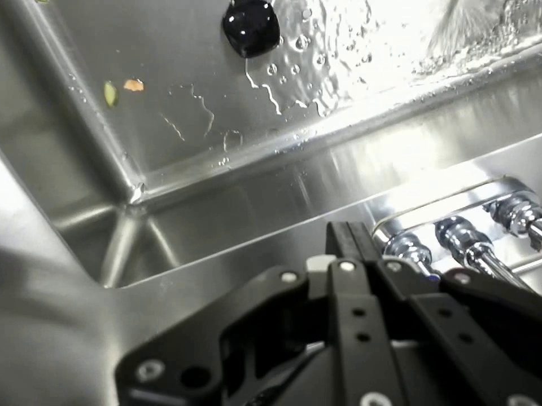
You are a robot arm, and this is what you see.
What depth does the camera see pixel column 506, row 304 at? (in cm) Roughly 11 cm from the viewpoint.
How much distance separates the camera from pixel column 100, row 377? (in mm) About 396 mm from the camera.
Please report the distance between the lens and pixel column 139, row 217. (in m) Approximately 0.45 m.
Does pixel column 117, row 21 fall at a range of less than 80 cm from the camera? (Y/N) Y
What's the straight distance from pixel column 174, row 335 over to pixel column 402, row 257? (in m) Just about 0.30 m.
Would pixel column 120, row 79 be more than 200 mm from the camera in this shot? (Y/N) Y
